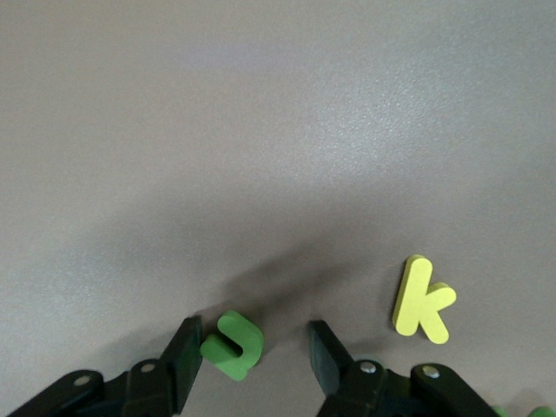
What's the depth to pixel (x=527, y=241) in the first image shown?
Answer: About 6 inches
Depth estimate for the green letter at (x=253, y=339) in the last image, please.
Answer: About 6 inches
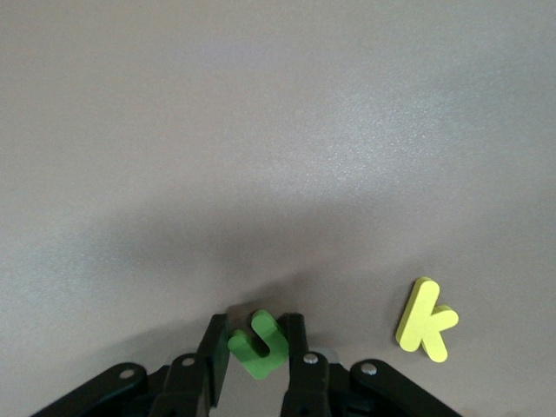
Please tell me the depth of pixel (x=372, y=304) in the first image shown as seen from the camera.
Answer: About 6 inches
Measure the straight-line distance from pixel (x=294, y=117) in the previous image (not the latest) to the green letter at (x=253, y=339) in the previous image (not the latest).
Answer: About 4 inches
